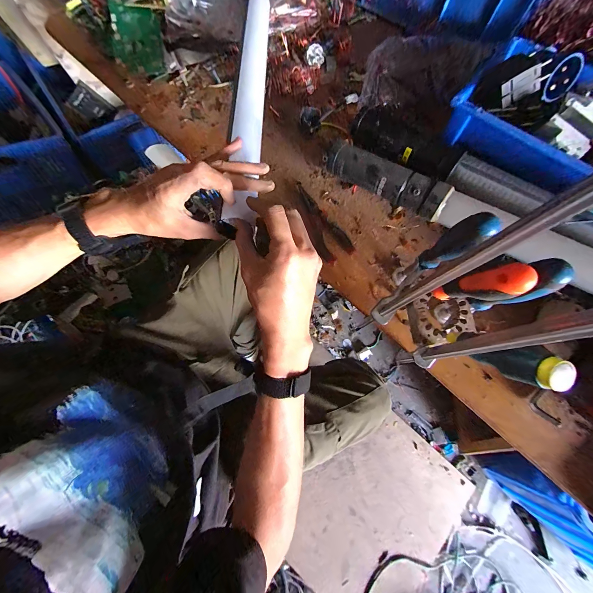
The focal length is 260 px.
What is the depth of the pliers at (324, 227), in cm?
43.5
